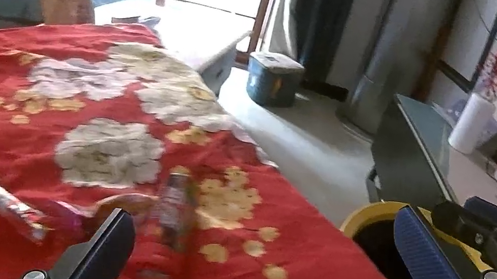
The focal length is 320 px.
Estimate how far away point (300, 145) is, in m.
1.565
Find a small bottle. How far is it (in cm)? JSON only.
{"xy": [161, 246], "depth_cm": 19.5}
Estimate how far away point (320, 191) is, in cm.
129.7
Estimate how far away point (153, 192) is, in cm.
27.3
